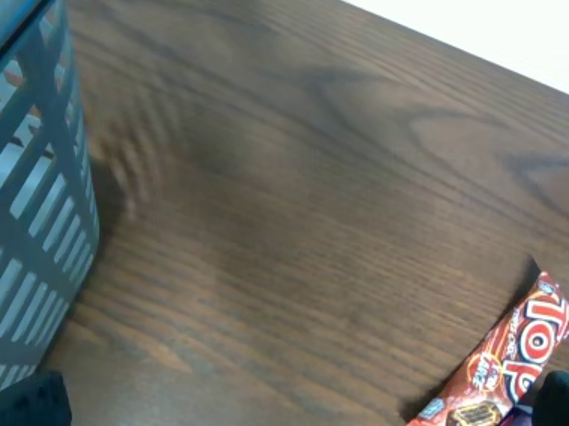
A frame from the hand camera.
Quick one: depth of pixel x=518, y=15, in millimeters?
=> Pixel x=518, y=15 appears at a camera distance of 408 mm.
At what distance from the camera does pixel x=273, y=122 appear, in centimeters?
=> The z-distance from the camera to pixel x=273, y=122 is 39.5 cm.
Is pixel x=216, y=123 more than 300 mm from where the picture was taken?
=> yes
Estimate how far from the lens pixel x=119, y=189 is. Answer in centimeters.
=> Looking through the camera, pixel x=119, y=189 is about 35.3 cm away.
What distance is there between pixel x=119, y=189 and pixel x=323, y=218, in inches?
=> Measured point to point, pixel x=119, y=189 and pixel x=323, y=218 are 6.0 in apart.
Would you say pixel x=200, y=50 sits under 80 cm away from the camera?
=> yes
